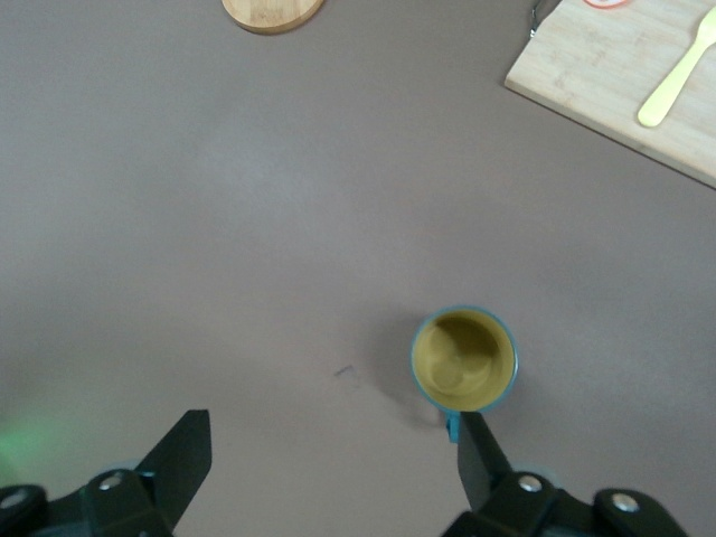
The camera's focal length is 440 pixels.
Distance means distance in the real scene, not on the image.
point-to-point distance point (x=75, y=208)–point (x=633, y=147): 63 cm
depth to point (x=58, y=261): 51 cm
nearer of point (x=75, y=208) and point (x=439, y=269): Point (x=439, y=269)
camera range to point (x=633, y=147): 44 cm
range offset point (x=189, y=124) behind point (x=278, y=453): 9 cm
